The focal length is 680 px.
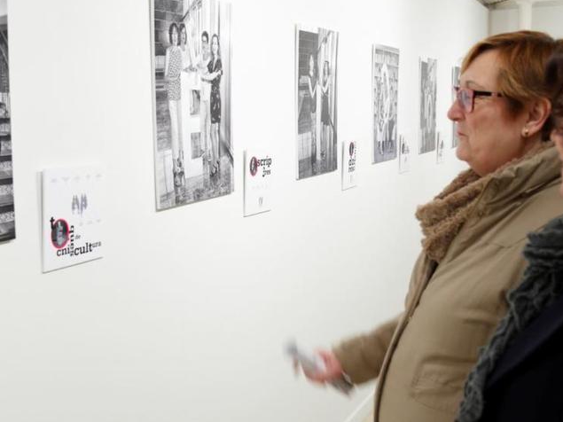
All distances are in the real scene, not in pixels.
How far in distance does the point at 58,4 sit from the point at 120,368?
1.08 meters

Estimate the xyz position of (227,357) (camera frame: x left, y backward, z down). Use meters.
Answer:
(0.21, -2.66, 0.58)

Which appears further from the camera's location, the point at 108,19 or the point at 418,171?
the point at 418,171

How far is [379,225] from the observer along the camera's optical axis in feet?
14.3

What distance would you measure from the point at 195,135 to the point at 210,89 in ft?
0.62

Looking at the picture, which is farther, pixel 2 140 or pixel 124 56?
pixel 124 56

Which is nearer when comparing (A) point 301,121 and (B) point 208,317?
(B) point 208,317

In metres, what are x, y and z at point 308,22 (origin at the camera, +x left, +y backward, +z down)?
(-0.13, -3.18, -0.88)

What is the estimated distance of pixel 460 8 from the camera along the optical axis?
267 inches

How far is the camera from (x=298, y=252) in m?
3.22

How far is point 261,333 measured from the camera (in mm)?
2898

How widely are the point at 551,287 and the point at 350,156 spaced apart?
9.39 feet

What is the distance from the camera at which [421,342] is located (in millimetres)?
1612

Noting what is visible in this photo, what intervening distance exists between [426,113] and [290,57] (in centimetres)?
265

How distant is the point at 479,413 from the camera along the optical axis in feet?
3.46

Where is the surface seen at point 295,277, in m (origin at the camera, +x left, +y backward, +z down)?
(-0.07, -3.20, 0.31)

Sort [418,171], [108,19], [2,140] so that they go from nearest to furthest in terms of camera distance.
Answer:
[2,140] < [108,19] < [418,171]

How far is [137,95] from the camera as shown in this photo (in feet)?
6.79

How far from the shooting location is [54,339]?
182 centimetres

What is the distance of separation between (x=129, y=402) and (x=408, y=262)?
323 cm

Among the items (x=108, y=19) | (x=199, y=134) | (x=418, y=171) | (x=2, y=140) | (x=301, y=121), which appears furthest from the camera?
(x=418, y=171)

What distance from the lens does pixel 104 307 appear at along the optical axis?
1.99 metres

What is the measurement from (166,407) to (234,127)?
106 cm
